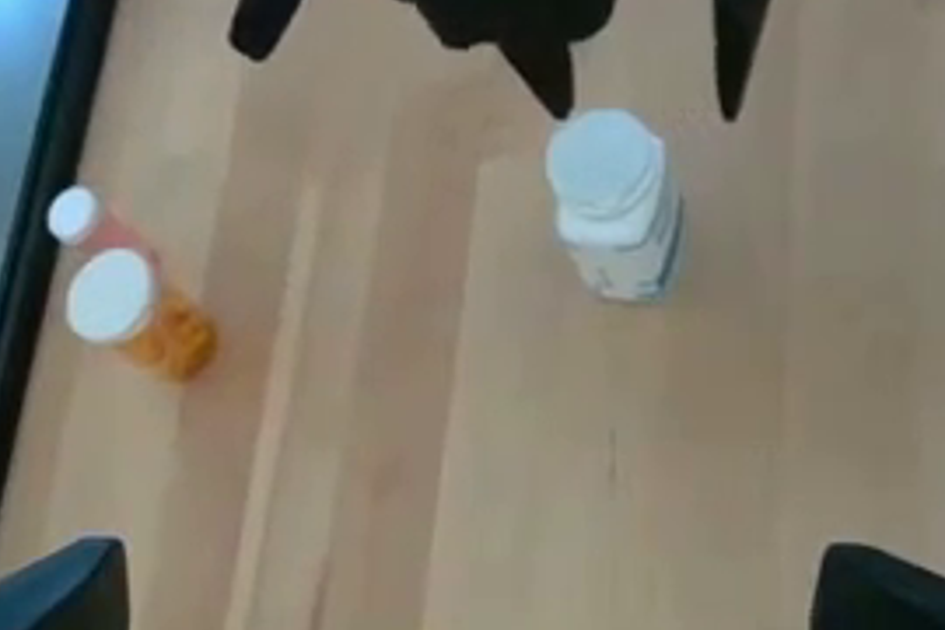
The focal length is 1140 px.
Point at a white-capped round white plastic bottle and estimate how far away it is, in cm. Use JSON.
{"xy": [617, 197], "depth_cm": 41.8}
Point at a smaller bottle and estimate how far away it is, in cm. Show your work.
Pixel: (127, 309)
Edges: (73, 277), (214, 347)
Span in the image = sqrt((214 - 73)**2 + (347 - 277)**2) = 157 px
True span ~ 7.6 cm
Depth = focal length * true span / span in the image = 1140 * 7.6 / 157 = 55.2 cm
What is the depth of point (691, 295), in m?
0.477
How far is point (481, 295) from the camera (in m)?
0.516
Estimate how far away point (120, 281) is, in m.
0.517
